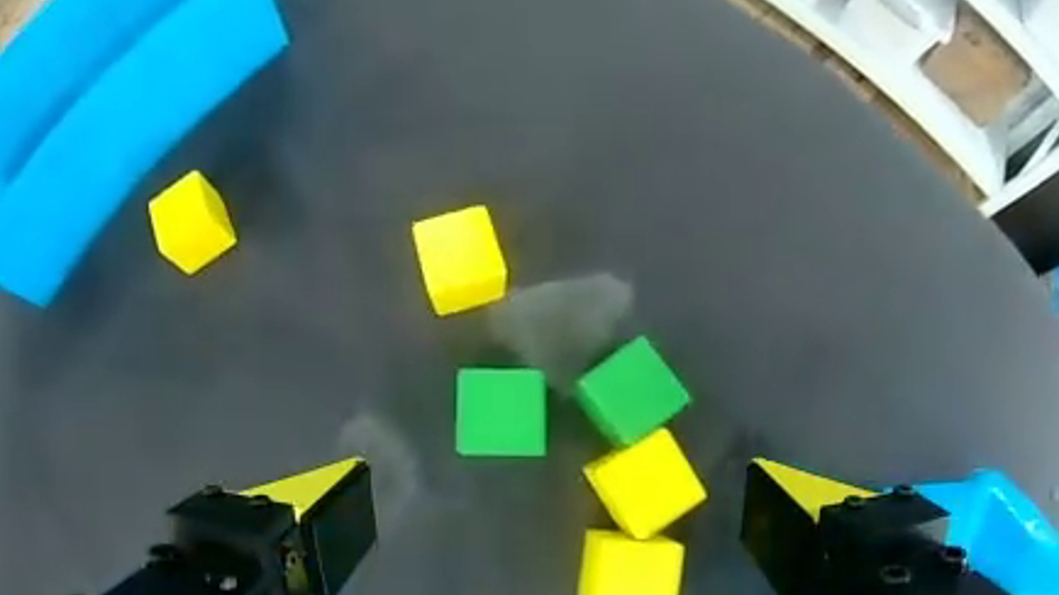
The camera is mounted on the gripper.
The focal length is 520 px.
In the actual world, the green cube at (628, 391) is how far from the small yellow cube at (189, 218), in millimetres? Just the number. 199
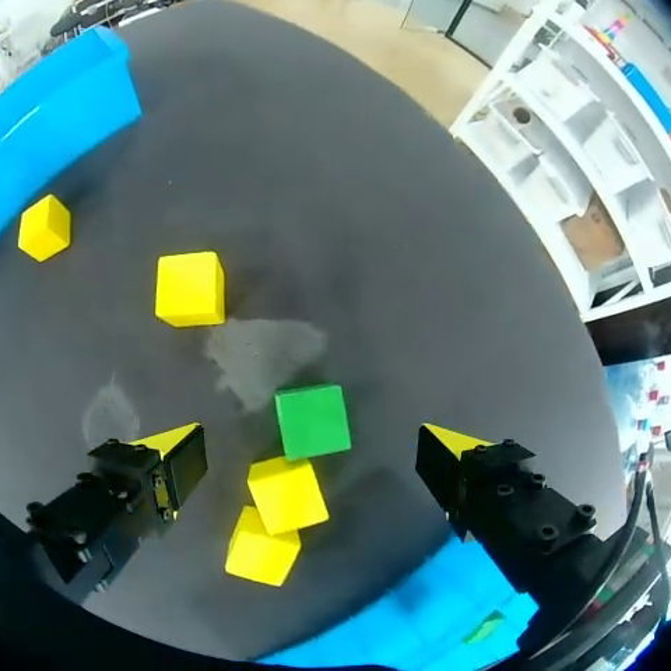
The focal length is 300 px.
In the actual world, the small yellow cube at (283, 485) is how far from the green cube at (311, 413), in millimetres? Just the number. 34
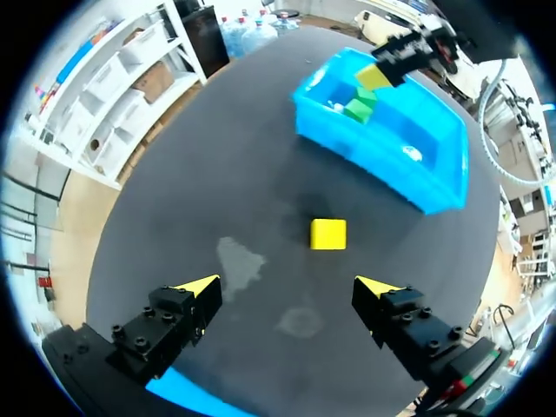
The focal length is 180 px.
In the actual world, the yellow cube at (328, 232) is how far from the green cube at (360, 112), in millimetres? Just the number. 161
